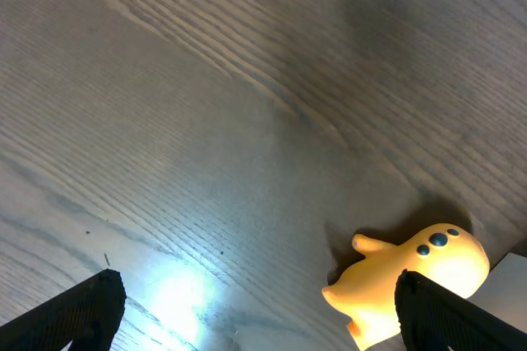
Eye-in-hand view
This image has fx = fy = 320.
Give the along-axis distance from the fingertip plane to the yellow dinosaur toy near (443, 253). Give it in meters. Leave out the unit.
0.133
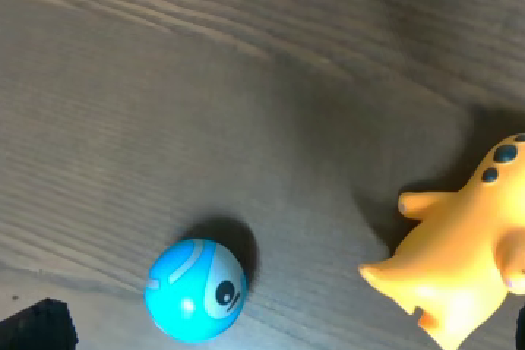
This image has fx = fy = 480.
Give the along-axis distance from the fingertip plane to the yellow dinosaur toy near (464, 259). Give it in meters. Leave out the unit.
0.135
